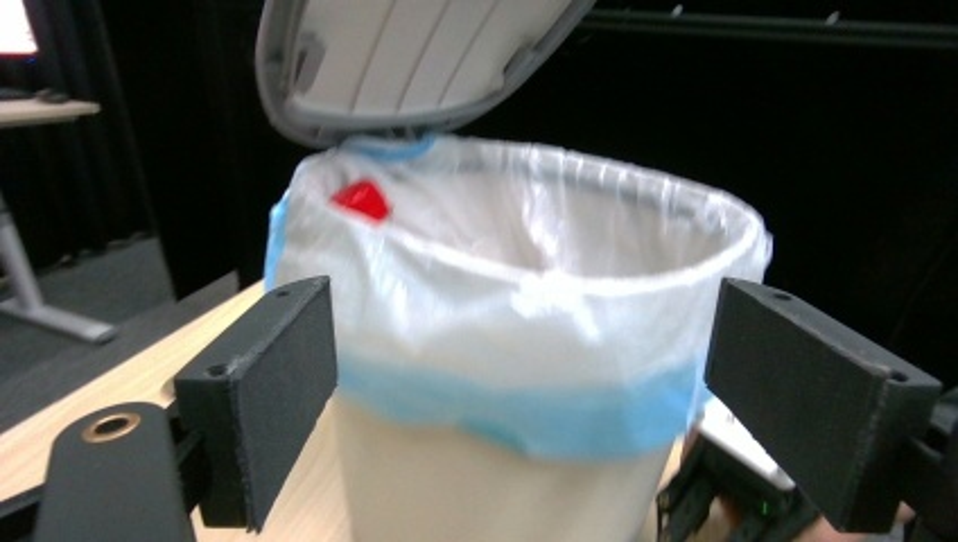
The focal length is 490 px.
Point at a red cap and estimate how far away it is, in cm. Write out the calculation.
Position in the image: (362, 202)
Endpoints: (342, 188), (389, 209)
Size in pixels = sqrt((389 - 342)^2 + (209 - 188)^2) = 51 px
Physical size: about 2.9 cm
Distance from the camera = focal length * physical size / size in pixels = 490 * 2.9 / 51 = 27.9 cm
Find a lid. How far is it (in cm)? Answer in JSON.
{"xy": [407, 57], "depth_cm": 25.9}
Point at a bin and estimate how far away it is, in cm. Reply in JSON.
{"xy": [498, 475], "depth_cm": 19.7}
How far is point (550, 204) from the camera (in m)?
0.32
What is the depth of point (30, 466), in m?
0.37
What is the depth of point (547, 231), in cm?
32.2
